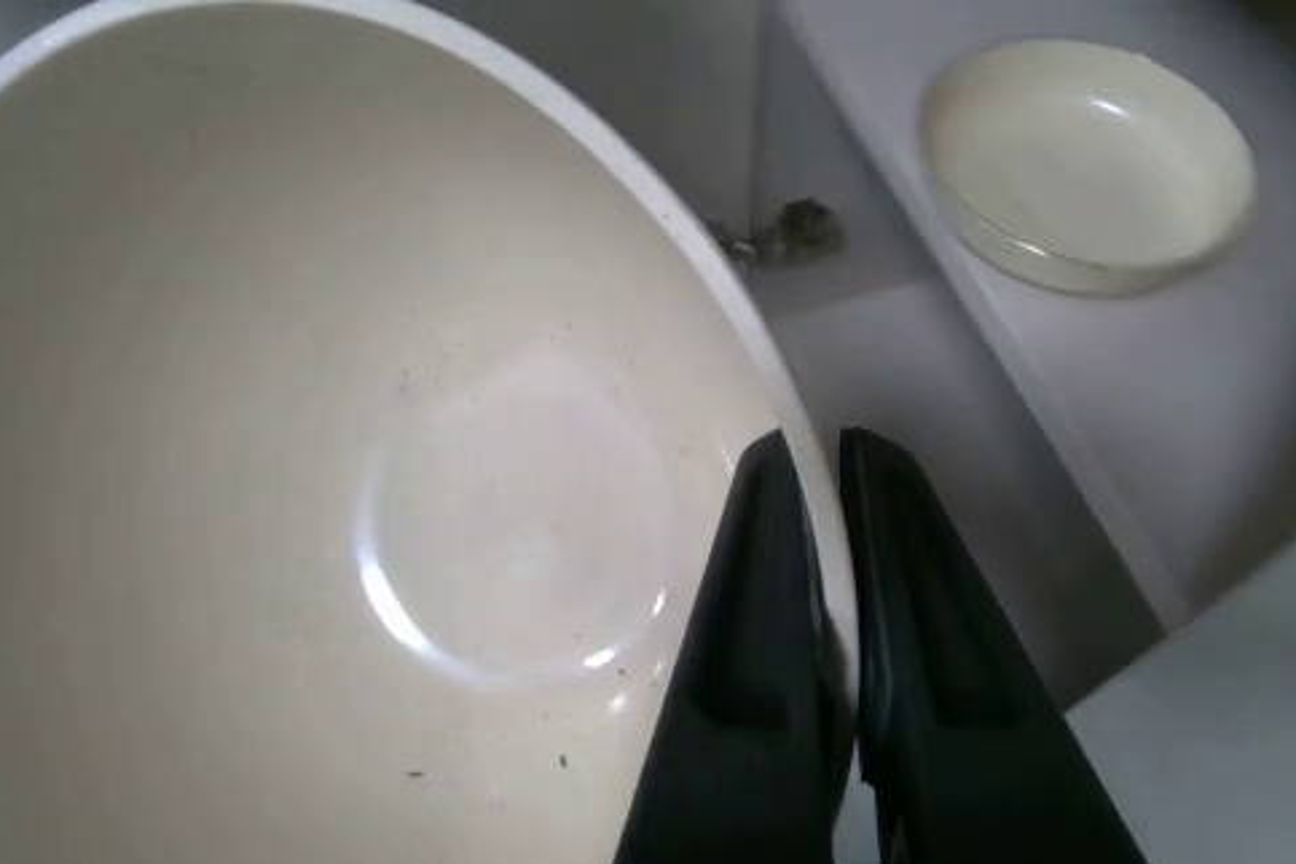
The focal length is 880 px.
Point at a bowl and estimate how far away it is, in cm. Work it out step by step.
Position in the image: (1090, 159)
Edge pixels: (929, 167), (1251, 167)
Size in the image = 1251 - 929 = 322 px
True size ≈ 13.6 cm
Depth = focal length × true size / size in the image = 880 × 13.6 / 322 = 37.2 cm
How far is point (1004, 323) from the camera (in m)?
0.359
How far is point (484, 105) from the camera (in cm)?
11.3
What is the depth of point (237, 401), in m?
0.155
